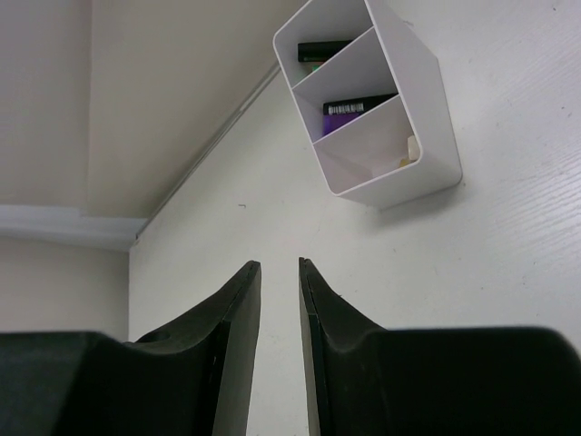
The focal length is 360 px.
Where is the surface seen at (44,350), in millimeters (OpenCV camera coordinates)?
(-23, 12, 33)

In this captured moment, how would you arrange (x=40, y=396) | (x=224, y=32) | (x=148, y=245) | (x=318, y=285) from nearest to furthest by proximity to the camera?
(x=40, y=396) → (x=318, y=285) → (x=224, y=32) → (x=148, y=245)

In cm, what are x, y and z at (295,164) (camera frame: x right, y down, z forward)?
(0.4, -7.5, 48.6)

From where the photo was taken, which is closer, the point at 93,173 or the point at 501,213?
the point at 501,213

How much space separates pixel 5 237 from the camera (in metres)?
0.85

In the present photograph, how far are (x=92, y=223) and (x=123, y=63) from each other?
54.9 centimetres

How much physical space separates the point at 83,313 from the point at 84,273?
0.11 m

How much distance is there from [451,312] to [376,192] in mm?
119

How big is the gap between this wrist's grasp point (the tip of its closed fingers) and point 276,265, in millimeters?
331

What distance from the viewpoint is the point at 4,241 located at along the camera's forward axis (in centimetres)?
84.3

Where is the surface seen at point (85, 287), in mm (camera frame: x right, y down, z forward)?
(-525, 170, 905)

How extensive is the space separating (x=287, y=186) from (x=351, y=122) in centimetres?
20.7

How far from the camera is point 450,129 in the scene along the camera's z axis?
32.0cm

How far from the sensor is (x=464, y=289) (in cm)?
29.3

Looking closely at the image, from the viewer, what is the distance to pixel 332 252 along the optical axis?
1.338 feet

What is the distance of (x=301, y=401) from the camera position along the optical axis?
402 millimetres

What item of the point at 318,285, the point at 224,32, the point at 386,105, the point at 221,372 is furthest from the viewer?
the point at 224,32

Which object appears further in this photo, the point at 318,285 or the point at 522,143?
the point at 522,143

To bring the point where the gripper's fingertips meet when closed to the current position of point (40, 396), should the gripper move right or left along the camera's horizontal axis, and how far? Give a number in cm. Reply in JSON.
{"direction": "left", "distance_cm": 1.6}

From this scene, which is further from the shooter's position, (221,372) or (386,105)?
(386,105)

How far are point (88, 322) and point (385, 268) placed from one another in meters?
0.81

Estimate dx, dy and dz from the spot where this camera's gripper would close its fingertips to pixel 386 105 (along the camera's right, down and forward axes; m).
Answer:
(0.077, -0.107, 0.125)

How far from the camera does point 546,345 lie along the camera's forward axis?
33 millimetres

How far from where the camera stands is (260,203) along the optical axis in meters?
0.53

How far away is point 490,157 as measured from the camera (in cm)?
29.6

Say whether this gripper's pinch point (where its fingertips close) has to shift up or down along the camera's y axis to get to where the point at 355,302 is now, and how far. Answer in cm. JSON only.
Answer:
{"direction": "down", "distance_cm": 6.5}

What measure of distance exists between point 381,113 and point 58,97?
55.3 cm
